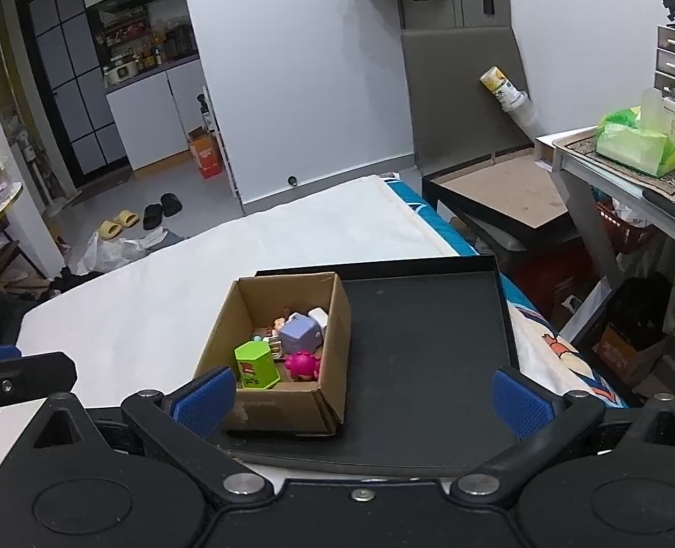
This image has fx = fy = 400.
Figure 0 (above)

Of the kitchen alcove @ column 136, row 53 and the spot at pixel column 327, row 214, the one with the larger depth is the kitchen alcove @ column 136, row 53.
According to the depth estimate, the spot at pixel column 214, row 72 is 152.7 centimeters from the camera.
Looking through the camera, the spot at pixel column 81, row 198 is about 284.6 centimeters away.
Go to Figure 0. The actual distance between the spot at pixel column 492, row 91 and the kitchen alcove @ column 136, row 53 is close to 283.2 centimeters.
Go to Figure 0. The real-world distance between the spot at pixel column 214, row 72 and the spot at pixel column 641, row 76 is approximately 158.1 centimeters.
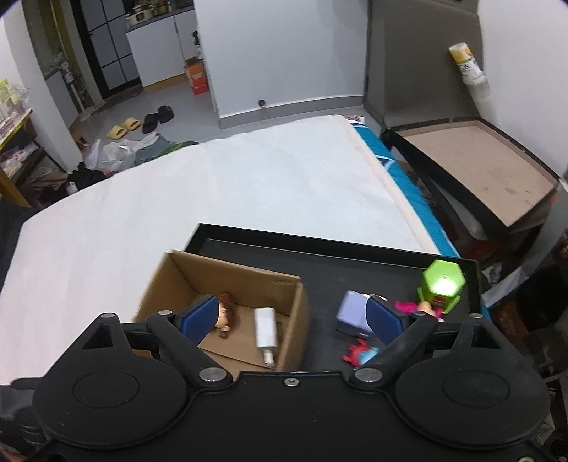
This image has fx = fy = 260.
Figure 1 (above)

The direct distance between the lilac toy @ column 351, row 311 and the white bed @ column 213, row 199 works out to 31.8 centimeters.
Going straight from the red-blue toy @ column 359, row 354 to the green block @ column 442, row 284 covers 12.7 centimeters.
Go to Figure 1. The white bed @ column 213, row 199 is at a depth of 46.5 centimeters.
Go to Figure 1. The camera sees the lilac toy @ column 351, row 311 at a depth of 27.7 centimeters.
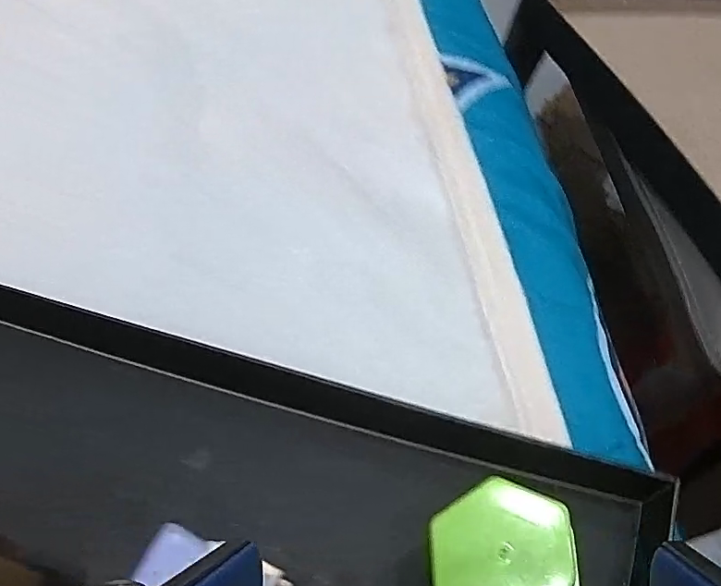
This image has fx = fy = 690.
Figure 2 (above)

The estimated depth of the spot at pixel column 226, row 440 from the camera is 28.5 centimeters.
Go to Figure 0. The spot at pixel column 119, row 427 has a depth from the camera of 7.9 centimeters.
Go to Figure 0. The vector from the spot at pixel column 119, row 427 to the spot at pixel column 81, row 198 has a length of 356.3 centimeters.
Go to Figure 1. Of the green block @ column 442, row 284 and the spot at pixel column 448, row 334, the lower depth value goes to the spot at pixel column 448, row 334.
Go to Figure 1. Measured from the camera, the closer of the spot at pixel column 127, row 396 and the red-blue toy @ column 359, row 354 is the spot at pixel column 127, row 396.
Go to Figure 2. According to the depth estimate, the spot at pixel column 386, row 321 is 32.0 centimeters from the camera.
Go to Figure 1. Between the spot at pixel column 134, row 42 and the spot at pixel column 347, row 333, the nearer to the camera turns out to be the spot at pixel column 347, row 333.
